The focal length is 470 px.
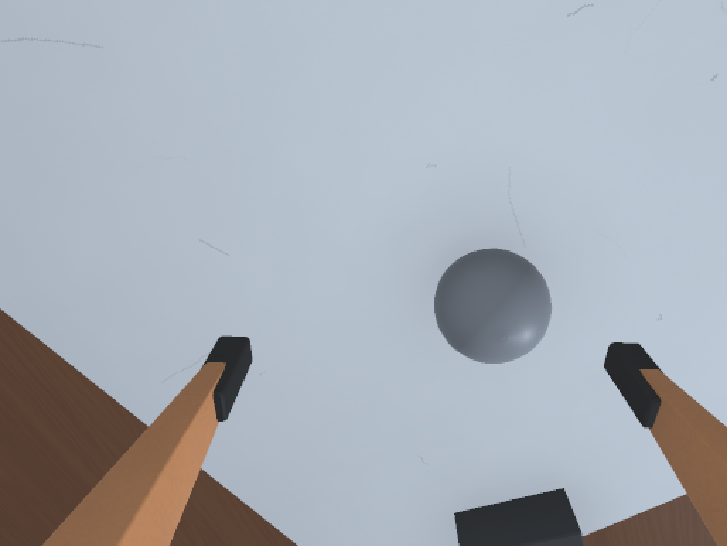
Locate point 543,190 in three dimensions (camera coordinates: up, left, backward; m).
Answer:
(0.029, -0.064, -0.162)

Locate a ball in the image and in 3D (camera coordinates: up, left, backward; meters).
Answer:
[492,306], at (-0.010, -0.040, -0.142)

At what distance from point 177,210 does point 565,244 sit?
0.467 feet

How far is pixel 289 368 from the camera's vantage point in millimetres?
202

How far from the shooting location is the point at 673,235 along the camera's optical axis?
0.552 feet

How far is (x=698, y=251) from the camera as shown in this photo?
171 millimetres

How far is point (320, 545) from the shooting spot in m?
0.256

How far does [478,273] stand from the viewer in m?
0.147

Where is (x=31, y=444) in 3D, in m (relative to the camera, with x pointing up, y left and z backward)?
(-0.080, 0.153, -0.228)

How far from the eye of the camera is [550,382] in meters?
0.201

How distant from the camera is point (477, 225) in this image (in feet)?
0.556

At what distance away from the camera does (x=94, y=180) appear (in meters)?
0.167

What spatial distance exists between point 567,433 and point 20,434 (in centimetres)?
25.2
